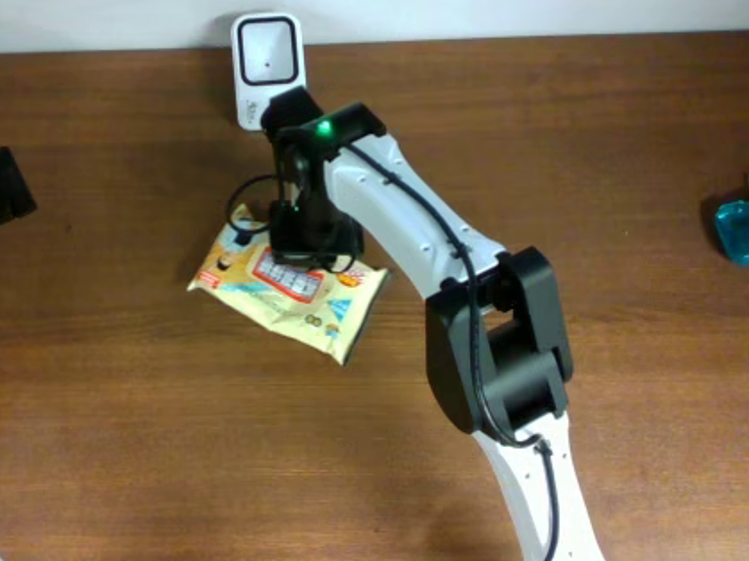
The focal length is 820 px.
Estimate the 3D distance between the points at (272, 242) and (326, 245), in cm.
5.7
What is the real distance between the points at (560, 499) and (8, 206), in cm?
52.1
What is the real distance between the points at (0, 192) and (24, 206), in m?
0.027
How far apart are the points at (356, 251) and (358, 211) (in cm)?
18.5
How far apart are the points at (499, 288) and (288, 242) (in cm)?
30.4
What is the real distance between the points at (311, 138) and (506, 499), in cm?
34.2
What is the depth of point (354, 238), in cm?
87.6
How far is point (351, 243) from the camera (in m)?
0.873
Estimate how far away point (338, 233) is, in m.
0.843
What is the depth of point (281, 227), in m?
0.871
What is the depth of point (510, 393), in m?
0.597
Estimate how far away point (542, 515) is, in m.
0.636
